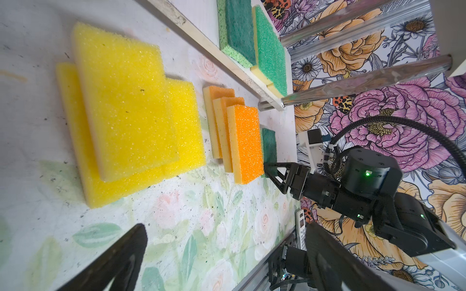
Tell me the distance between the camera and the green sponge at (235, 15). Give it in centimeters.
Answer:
22.4 centimeters
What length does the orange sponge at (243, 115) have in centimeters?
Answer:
11.4 centimeters
